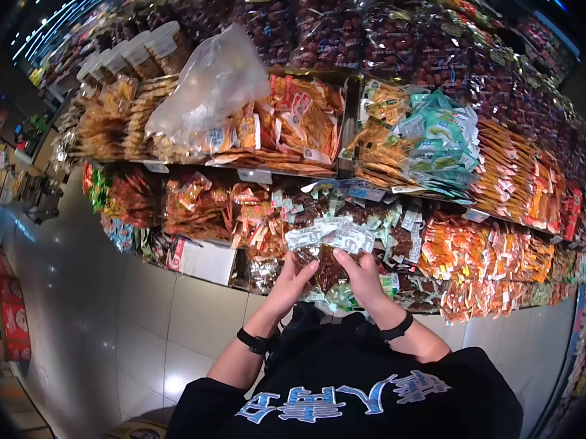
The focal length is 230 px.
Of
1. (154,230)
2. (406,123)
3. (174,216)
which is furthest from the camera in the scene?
(154,230)

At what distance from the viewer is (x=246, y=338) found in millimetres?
361

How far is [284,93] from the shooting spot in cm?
44.4

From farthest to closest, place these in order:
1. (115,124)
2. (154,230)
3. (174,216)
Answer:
(154,230) > (174,216) > (115,124)

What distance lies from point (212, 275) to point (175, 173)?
0.416 metres

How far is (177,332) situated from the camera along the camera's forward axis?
1.581 metres

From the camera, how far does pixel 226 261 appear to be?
85.9 cm

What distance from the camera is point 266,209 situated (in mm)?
644

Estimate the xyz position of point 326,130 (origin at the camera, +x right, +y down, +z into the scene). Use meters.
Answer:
(0.072, -0.189, 0.451)

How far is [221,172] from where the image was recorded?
26.38 inches

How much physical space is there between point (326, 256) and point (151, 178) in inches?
26.48

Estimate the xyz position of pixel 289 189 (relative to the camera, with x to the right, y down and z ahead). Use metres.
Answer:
(-0.008, -0.085, 0.624)

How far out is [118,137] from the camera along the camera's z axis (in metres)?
0.485

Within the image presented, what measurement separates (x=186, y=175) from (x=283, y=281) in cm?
53.4

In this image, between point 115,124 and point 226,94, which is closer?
point 226,94

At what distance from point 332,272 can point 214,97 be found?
0.417 m

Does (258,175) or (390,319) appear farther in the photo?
(258,175)

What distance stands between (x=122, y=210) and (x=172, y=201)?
0.206 meters

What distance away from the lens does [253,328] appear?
14.41 inches

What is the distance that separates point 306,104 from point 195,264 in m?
0.734

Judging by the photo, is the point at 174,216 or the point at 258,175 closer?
the point at 258,175

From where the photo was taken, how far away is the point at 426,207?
60.5cm

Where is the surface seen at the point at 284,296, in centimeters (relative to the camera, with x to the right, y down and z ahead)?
(-1.4, 13.1, 36.6)
